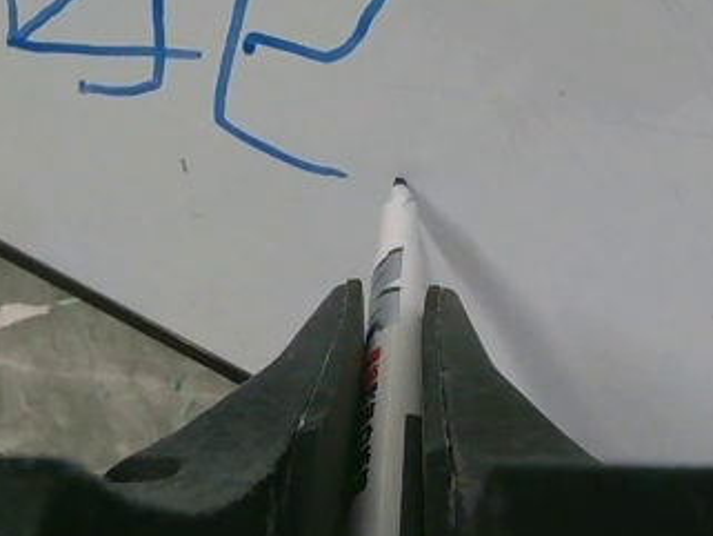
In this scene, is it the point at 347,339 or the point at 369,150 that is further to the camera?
the point at 369,150

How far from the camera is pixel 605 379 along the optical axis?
0.691 ft

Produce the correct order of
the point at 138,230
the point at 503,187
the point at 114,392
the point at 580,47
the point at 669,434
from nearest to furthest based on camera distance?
the point at 580,47, the point at 503,187, the point at 669,434, the point at 138,230, the point at 114,392

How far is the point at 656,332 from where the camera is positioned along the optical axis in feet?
0.65

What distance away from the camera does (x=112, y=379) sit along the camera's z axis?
0.952 feet

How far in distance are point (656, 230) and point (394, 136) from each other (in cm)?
6.1

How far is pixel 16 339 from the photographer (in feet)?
0.98

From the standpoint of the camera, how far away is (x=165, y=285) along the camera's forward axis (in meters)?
0.24

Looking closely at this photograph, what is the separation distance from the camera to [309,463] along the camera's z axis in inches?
3.38

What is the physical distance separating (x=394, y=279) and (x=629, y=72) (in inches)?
2.53

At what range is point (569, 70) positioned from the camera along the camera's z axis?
17.2 cm

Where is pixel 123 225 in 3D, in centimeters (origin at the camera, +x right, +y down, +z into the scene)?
(-6.1, -1.1, 23.4)

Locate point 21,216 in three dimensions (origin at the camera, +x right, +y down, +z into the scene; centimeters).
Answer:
(-9.1, -1.4, 24.5)

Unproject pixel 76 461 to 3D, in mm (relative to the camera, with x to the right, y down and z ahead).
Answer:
(-89, 61, 292)

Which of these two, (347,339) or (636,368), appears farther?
(636,368)

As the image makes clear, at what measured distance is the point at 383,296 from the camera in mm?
150

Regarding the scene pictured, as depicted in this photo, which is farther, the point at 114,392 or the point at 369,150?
the point at 114,392

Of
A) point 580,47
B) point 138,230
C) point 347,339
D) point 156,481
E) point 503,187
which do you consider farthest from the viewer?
point 138,230

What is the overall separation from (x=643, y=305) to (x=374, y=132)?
7.3 cm

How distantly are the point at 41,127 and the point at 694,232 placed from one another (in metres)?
0.16

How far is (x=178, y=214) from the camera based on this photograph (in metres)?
0.23

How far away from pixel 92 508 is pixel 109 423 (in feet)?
0.85

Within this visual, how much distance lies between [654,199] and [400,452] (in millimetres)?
101
